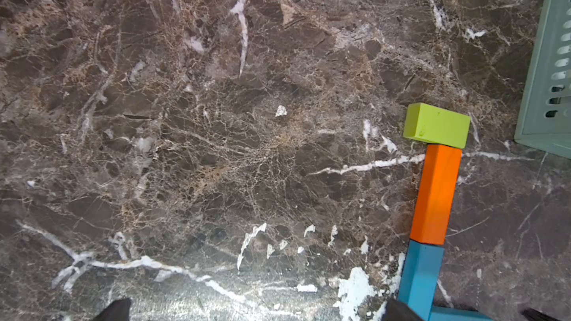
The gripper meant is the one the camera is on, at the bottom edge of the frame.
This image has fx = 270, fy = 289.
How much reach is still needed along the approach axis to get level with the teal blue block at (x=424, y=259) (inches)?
about 5.0 in
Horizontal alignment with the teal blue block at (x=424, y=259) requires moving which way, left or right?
right
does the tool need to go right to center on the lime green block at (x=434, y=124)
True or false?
true
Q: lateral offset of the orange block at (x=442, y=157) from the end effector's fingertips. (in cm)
right 17.6 cm
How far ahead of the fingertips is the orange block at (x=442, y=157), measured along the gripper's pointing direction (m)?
about 0.166 m
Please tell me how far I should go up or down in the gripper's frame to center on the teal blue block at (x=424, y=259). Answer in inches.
down 4.0 in
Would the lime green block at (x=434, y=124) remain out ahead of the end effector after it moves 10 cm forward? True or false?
true
